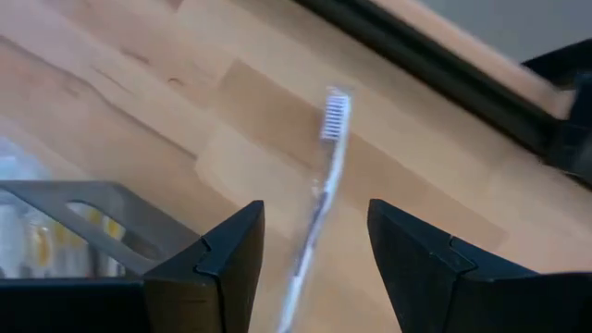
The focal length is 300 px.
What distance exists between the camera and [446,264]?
0.203 ft

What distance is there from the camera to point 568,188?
197 millimetres

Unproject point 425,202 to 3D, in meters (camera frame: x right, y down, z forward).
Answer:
(0.089, 0.026, 0.205)

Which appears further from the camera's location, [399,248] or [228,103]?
[228,103]

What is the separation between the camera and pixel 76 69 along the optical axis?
0.719 feet

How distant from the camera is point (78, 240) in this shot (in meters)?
0.179

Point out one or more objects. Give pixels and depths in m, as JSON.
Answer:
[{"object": "counter", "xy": [140, 103], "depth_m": 0.217}, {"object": "toothbrush", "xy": [332, 181], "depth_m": 0.205}]

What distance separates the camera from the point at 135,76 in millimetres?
216

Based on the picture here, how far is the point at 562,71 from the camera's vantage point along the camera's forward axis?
18.7 centimetres

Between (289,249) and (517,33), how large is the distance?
224 mm

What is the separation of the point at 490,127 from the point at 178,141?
21.4 cm

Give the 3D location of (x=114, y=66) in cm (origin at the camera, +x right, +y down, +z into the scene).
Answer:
(-13.0, -7.1, 21.7)

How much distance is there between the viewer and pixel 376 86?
0.667 feet

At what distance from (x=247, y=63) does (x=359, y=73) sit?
0.253 feet

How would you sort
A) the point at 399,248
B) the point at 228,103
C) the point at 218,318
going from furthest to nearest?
1. the point at 228,103
2. the point at 399,248
3. the point at 218,318

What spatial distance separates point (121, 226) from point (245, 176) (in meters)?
0.087

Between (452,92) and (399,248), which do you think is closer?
(399,248)

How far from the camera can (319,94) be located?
0.207m
